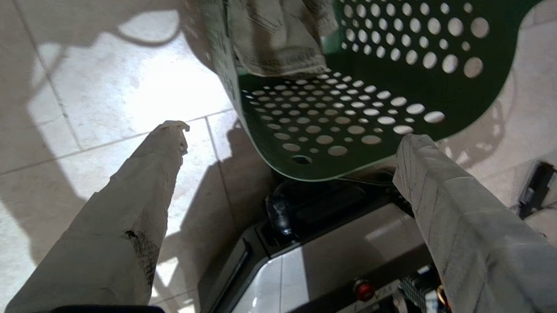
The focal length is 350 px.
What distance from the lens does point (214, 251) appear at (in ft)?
2.26

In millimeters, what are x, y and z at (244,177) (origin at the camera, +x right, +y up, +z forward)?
(-65, -39, 654)

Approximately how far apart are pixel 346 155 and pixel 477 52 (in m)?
0.15

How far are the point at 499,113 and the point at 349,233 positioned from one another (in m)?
0.60

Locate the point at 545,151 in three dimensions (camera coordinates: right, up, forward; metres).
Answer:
(0.677, 0.013, 0.916)

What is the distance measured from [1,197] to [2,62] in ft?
0.70

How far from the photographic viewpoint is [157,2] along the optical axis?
50.3 cm

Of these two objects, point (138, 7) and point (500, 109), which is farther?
point (500, 109)

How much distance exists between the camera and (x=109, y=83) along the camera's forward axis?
1.687 ft

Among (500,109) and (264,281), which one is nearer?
(264,281)

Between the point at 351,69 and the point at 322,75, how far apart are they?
4.5 cm

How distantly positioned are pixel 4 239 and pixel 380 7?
675 mm

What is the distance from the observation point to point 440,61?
1.250 feet

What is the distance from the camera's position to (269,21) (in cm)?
48.9

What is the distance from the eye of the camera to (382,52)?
477 mm

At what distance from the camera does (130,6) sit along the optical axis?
0.50 meters

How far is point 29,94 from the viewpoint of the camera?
1.563 ft

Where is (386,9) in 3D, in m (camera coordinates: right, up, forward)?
(0.138, 0.189, 0.453)

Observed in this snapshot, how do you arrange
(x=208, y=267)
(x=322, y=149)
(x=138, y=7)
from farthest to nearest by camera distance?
(x=208, y=267), (x=138, y=7), (x=322, y=149)

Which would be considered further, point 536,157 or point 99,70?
point 536,157

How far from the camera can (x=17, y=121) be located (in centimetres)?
48.6

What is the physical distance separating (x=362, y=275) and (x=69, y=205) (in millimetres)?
476

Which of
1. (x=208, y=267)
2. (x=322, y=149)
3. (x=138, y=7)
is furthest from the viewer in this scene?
(x=208, y=267)
